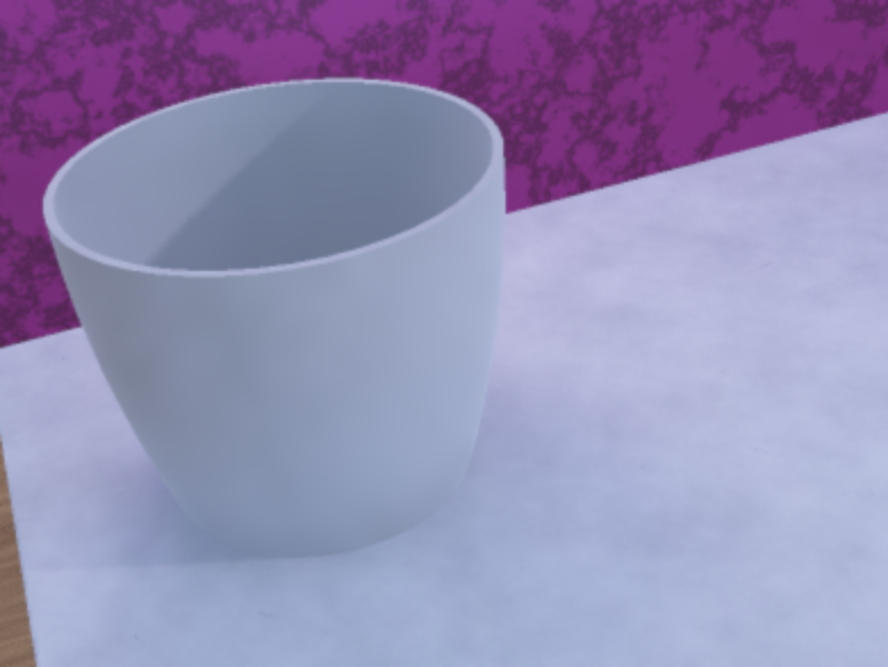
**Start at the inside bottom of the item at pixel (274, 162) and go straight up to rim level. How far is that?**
18.4cm

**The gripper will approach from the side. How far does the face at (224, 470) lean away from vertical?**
11 degrees

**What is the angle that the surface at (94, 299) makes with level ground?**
87 degrees

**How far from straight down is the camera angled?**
58 degrees

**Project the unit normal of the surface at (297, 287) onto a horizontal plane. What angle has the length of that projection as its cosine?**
2 degrees

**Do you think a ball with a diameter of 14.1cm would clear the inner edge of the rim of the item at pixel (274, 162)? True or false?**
true

